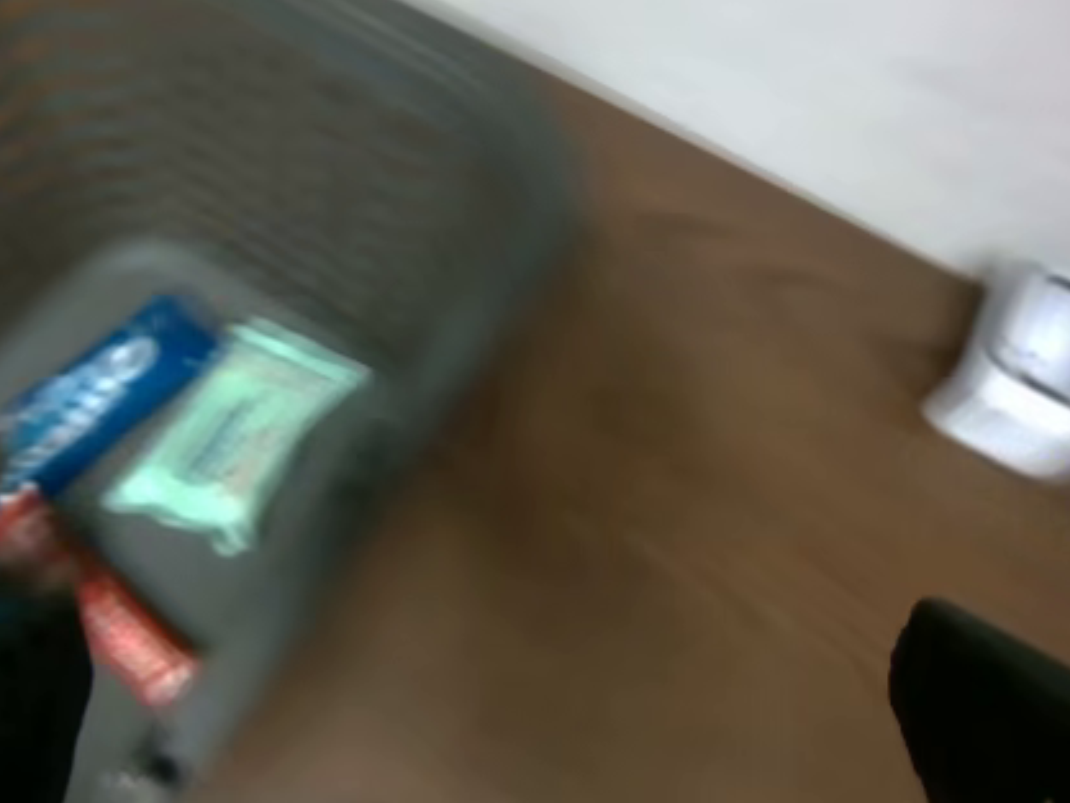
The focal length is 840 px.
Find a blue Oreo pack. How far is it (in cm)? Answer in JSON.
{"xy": [60, 424], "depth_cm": 45.5}
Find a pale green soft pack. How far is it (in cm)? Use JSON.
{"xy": [203, 475], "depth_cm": 45.2}
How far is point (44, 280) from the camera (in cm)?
49.4
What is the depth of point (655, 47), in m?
0.65
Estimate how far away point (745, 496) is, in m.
0.56
